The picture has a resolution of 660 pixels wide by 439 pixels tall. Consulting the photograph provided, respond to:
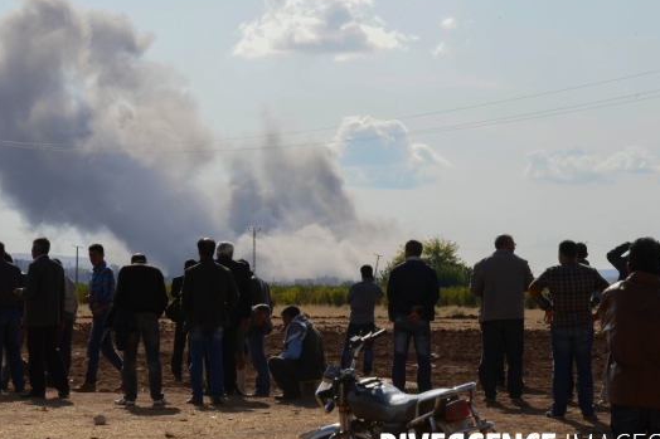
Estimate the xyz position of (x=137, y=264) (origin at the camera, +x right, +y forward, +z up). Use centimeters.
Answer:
(-230, 1391, -54)

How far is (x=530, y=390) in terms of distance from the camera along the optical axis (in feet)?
52.2

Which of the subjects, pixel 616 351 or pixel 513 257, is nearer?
pixel 616 351

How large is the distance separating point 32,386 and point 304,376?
342 cm

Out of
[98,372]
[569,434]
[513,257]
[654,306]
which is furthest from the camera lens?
[98,372]

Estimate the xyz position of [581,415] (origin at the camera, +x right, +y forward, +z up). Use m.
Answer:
(2.73, 12.60, -2.13)

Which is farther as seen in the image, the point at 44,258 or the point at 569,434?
the point at 44,258

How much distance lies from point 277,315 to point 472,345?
2665 cm

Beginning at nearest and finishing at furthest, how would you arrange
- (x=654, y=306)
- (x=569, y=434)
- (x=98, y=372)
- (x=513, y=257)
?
(x=654, y=306) < (x=569, y=434) < (x=513, y=257) < (x=98, y=372)

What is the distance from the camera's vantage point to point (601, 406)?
535 inches

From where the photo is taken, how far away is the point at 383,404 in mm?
7417

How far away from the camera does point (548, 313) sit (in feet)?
40.8

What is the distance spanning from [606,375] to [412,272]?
740cm

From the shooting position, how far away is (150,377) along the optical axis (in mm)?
14038

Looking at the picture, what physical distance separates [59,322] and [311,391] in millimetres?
3285

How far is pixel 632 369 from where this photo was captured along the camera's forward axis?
6414 mm

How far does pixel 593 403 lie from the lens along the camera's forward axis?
1323 cm

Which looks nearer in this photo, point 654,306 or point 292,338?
point 654,306

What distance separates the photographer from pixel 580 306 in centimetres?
1204

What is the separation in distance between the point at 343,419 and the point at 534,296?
15.8 ft

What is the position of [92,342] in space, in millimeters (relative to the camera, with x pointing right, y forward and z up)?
(-3141, 15343, -1633)

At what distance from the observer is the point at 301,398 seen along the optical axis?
14.7 metres

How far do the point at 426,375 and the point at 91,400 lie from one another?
4.21m
